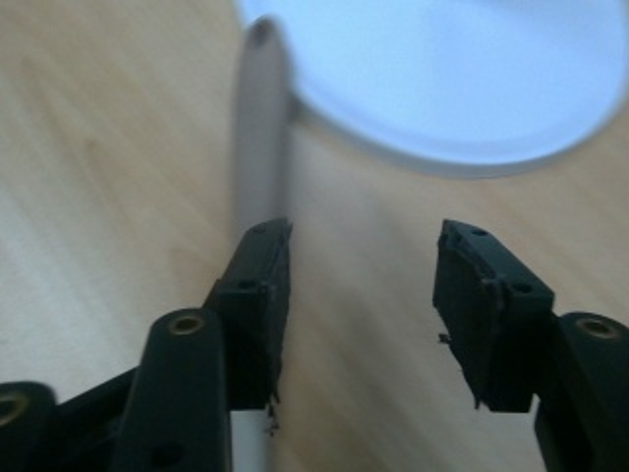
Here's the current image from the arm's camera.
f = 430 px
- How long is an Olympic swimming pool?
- 50 metres
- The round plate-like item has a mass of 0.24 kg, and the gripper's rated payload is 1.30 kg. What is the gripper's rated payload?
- The gripper's rated payload is 1.30 kg.
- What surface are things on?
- They are on a light wood-grain surface.
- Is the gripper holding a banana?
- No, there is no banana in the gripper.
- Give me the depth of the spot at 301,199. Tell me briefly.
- Estimated at 6.9 in.
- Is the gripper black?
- Yes, the gripper is black.
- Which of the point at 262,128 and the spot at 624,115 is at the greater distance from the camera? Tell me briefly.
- The spot at 624,115 is the more distant one.
